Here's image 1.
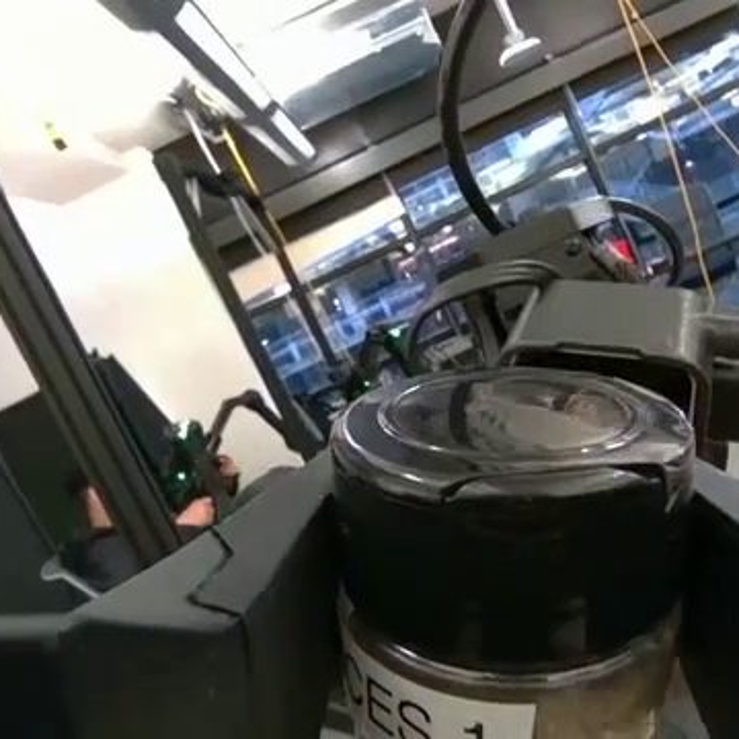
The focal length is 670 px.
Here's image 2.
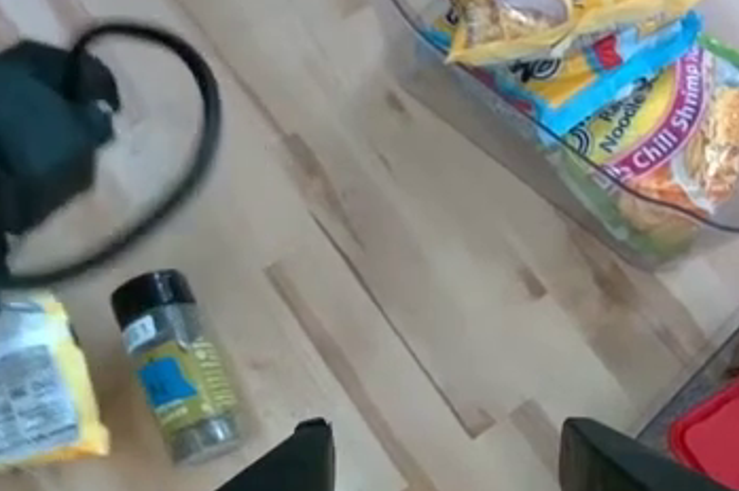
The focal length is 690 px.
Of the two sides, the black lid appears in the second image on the left.
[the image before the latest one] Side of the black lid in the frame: right.
